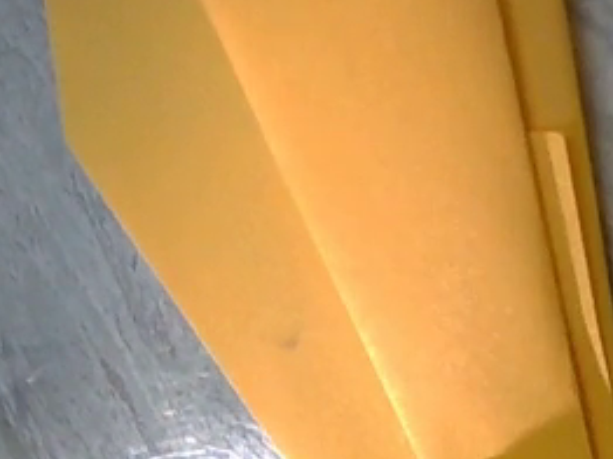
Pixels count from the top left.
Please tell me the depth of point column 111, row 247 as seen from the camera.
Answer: 15.9 centimetres.
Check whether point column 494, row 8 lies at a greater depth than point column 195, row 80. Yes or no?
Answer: No.
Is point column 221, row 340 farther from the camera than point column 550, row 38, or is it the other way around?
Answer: Point column 221, row 340.
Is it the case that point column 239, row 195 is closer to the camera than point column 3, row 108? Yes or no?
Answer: Yes.
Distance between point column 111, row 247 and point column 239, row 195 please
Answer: 5.0 centimetres.
